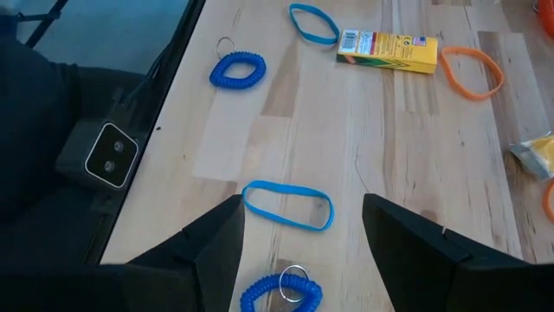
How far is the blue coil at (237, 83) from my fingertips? about 20.1 centimetres
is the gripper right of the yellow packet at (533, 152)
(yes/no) no
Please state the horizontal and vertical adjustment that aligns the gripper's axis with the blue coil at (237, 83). 5.6 centimetres left / 2.5 centimetres up
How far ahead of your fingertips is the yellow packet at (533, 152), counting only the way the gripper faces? about 10.9 centimetres
